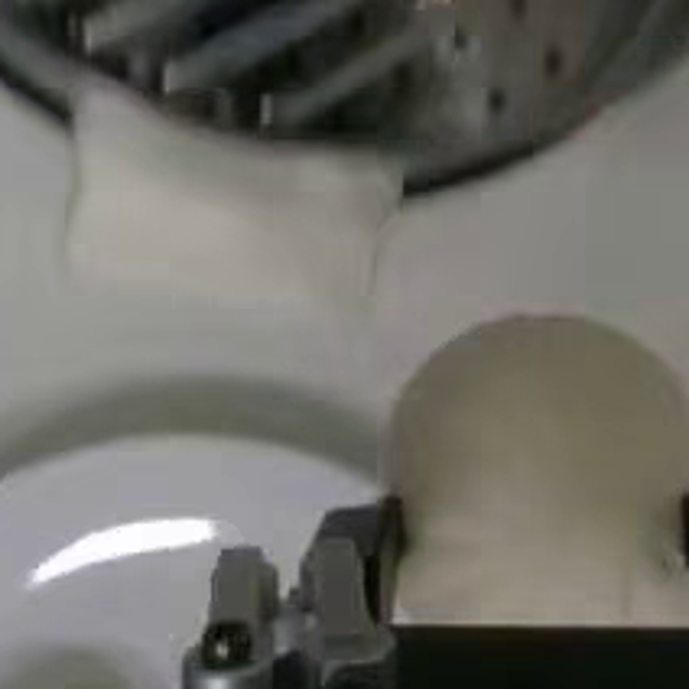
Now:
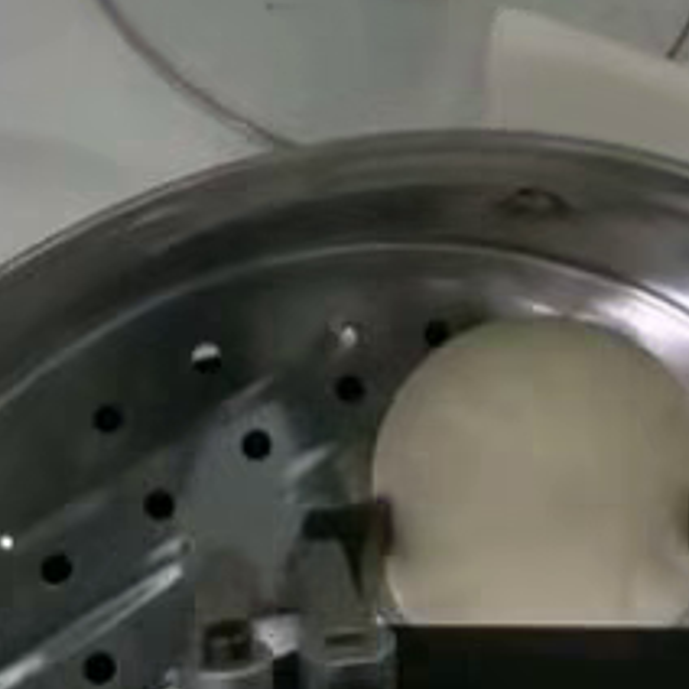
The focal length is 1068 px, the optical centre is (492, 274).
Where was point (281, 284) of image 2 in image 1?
out of view
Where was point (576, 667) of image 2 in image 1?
on the gripper
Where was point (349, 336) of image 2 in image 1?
out of view
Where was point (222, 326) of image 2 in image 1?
out of view
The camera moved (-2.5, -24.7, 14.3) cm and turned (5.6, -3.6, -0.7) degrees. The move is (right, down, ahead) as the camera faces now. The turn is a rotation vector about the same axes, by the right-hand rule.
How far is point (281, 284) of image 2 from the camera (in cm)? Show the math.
Same point in image 1: out of view, so can't triangulate
Depth ~ 25.9 cm
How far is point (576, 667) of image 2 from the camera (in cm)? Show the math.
Same point in image 1: it moves with the camera, so can't triangulate
Depth ~ 15.4 cm
